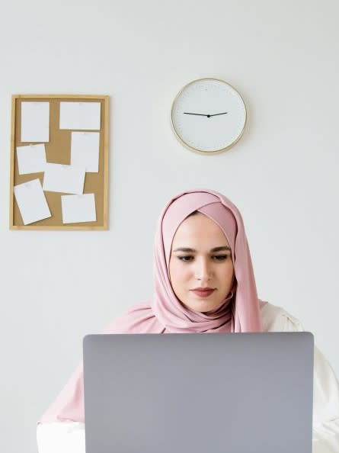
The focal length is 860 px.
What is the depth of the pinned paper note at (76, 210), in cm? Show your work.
Opposite edges: (61, 208), (96, 208)
Physical span ≈ 12.1 cm
Apparent span = 96 - 61 = 35 px
Depth = focal length * physical span / apparent span = 860 * 12.1 / 35 = 297.3 cm
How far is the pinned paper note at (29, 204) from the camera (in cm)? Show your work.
Opposite edges: (24, 182), (37, 222)
Physical span ≈ 14.5 cm
Apparent span = sqrt((37 - 24)^2 + (222 - 182)^2) = 42 px
Depth = focal length * physical span / apparent span = 860 * 14.5 / 42 = 296.9 cm
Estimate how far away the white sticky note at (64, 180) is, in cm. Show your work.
Opposite edges: (42, 178), (84, 178)
Physical span ≈ 14.6 cm
Apparent span = 84 - 42 = 42 px
Depth = focal length * physical span / apparent span = 860 * 14.6 / 42 = 299.0 cm
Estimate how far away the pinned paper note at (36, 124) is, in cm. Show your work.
Opposite edges: (34, 101), (34, 142)
Physical span ≈ 14.3 cm
Apparent span = 142 - 101 = 41 px
Depth = focal length * physical span / apparent span = 860 * 14.3 / 41 = 300.0 cm
